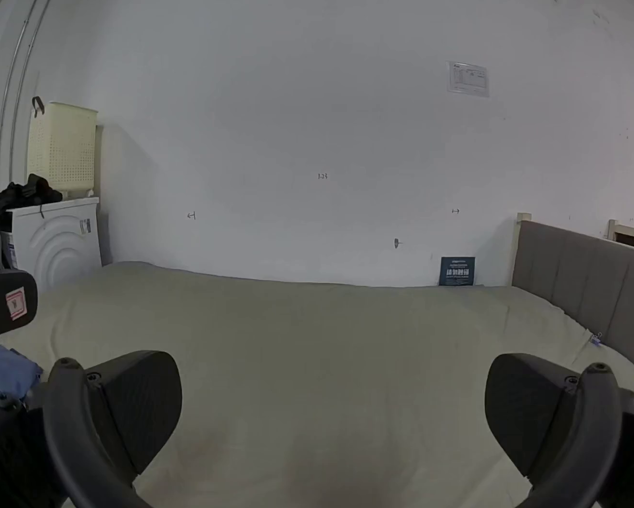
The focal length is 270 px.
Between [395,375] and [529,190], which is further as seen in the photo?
[529,190]

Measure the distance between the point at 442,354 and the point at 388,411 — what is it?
254mm

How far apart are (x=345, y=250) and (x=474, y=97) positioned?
942 millimetres

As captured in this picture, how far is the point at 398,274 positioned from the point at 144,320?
1.02 m

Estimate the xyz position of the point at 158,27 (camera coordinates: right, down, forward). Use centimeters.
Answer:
(-95.6, -124.6, 102.7)

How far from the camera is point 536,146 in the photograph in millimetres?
984

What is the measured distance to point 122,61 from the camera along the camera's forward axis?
3.590 ft

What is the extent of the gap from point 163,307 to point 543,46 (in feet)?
7.09

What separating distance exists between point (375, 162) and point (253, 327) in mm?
814

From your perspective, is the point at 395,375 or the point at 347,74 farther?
the point at 347,74

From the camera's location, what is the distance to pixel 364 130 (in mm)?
1078

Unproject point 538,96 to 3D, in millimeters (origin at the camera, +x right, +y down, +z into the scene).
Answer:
(1124, -771, 914)

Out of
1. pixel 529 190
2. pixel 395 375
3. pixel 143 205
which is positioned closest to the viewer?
pixel 395 375

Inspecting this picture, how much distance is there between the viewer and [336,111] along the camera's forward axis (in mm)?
1071

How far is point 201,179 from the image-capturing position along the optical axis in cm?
120.5

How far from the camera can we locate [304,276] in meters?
1.25

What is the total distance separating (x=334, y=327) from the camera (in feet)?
2.65

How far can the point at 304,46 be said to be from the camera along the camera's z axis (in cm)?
100.8

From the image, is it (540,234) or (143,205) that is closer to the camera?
(540,234)

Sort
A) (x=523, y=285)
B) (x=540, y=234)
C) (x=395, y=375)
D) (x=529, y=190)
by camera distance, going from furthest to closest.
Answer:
(x=529, y=190) > (x=523, y=285) > (x=540, y=234) > (x=395, y=375)

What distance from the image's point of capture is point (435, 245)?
1.16 meters

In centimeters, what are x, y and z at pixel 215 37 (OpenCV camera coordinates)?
(-54.3, -106.3, 102.7)

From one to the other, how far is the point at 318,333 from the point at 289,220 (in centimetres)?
58.6
